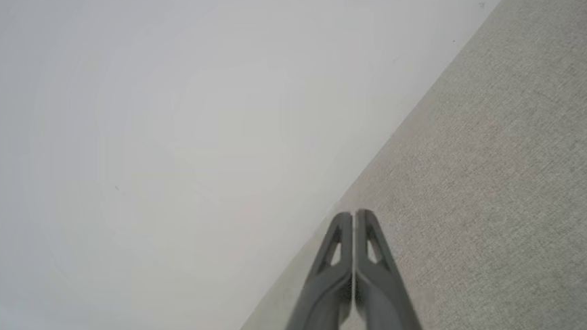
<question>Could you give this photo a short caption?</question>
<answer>Gripper facing plain pale and grey surfaces</answer>
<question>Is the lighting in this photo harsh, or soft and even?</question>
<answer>Soft and fairly even</answer>
<question>How much distance lies between the point @ 558,190 and the surface at 430,28, point to point (centimetres)? Number only.</question>
<answer>38.4</answer>
<question>So is the surface at 523,262 further from the camera than 30 cm, would you say? Write 1 for yes and 0 for no.</question>
<answer>0</answer>
<question>Give the depth of the point @ 558,190 relative to the camera. Answer in centimetres. Number only.</question>
<answer>16.8</answer>
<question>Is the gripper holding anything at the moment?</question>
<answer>No, there is nothing visible between its fingers.</answer>
